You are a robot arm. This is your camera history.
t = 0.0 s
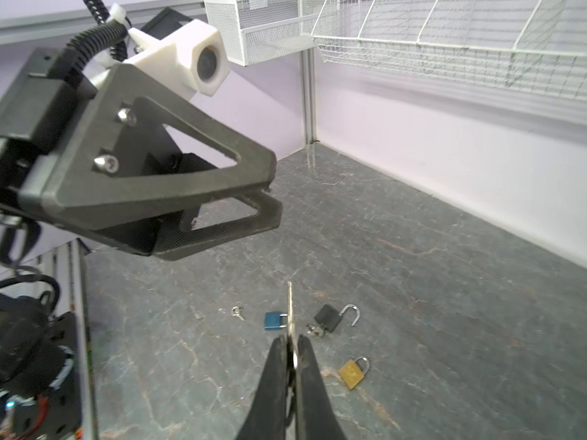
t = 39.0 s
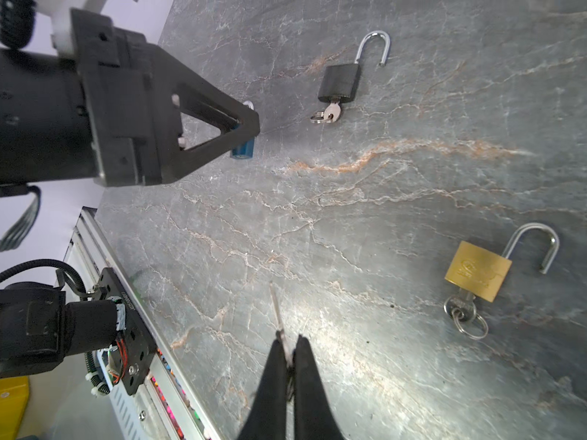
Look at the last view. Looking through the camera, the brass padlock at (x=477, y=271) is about 14.3 cm away.
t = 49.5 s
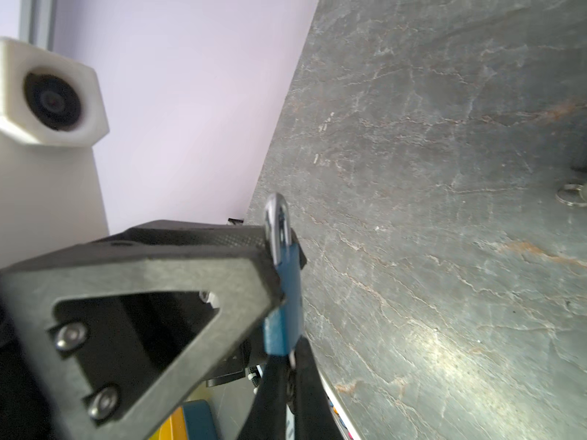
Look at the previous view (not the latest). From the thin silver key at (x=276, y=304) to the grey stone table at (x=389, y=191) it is 13.3 cm.
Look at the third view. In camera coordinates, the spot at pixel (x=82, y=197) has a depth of 11.3 cm.
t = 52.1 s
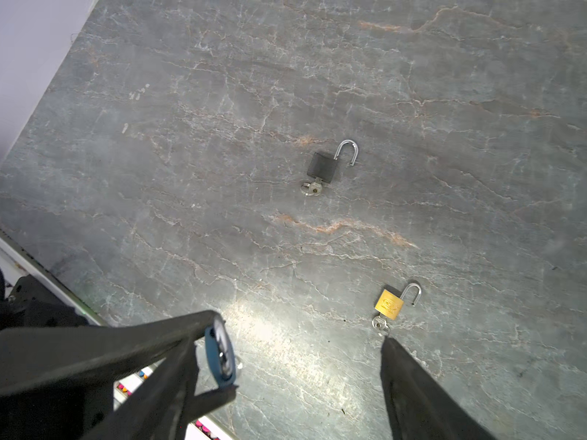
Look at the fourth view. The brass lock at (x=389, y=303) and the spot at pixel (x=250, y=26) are 39.8 cm apart.
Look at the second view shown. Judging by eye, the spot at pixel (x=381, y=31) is 20.6 cm from the camera.
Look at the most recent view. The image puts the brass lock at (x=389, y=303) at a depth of 28.9 cm.
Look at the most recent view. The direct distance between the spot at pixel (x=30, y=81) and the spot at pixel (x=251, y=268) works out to 47.5 cm.
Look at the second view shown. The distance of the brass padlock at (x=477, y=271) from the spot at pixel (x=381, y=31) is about 19.0 cm.
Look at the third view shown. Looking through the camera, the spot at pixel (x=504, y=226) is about 20.8 cm away.
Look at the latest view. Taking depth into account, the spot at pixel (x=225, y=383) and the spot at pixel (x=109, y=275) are 33.8 cm apart.
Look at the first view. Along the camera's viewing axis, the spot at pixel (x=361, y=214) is 56.1 cm out.
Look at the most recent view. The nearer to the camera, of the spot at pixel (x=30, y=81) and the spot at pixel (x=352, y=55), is the spot at pixel (x=352, y=55).
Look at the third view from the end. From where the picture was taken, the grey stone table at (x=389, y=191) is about 18.6 cm away.
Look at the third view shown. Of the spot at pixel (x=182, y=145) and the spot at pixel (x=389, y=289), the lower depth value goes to the spot at pixel (x=389, y=289).
